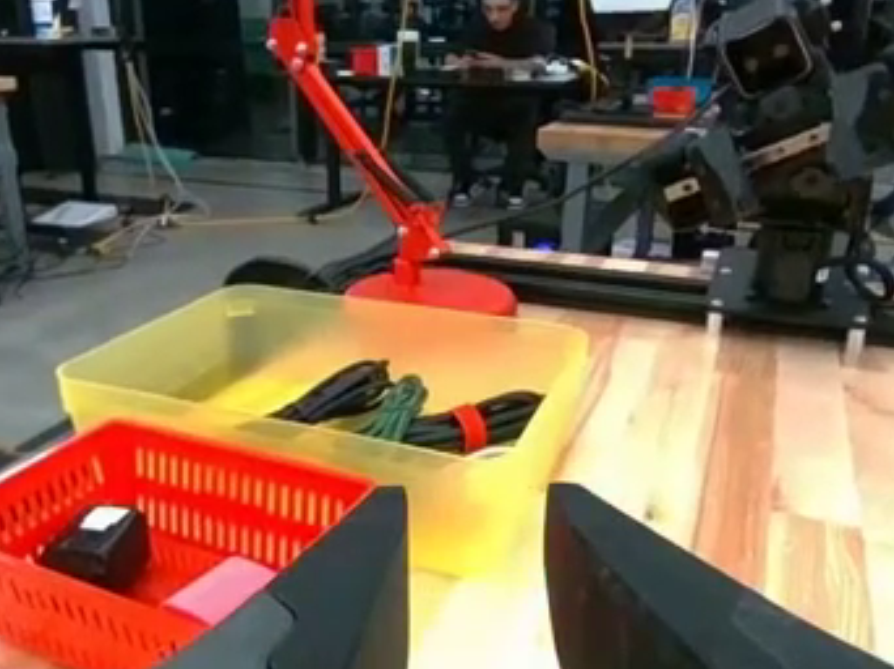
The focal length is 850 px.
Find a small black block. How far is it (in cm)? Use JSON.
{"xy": [98, 542], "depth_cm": 35.7}
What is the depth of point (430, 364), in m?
0.554
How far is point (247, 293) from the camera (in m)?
0.591
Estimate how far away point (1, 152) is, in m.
3.541
